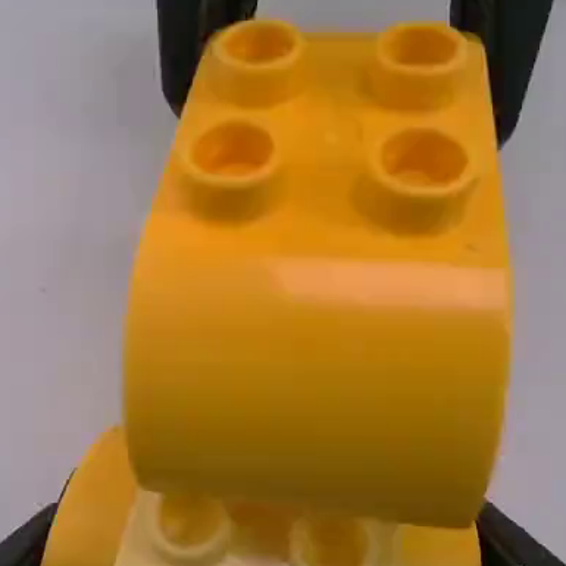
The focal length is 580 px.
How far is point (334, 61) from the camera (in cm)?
6.4
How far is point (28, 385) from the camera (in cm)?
12.2
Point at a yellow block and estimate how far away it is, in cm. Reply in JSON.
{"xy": [319, 321], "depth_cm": 4.8}
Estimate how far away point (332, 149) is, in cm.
5.6
